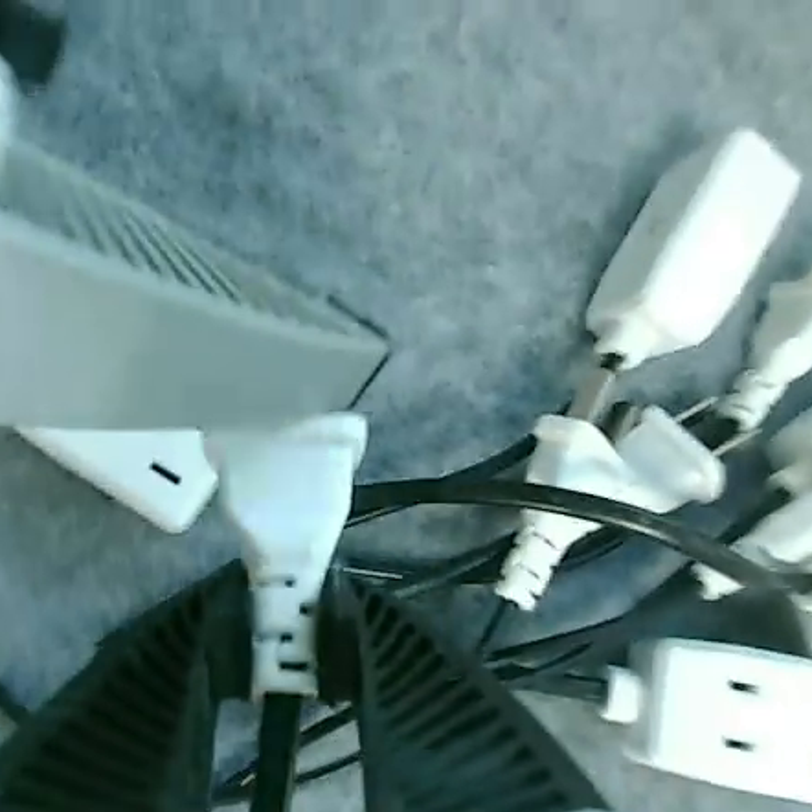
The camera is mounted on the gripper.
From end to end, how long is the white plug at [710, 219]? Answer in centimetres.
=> 6.0
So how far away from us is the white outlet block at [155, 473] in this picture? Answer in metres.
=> 0.168
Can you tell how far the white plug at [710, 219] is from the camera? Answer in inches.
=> 7.1
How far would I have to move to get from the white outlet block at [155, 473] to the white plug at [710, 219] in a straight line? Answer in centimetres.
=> 13.0
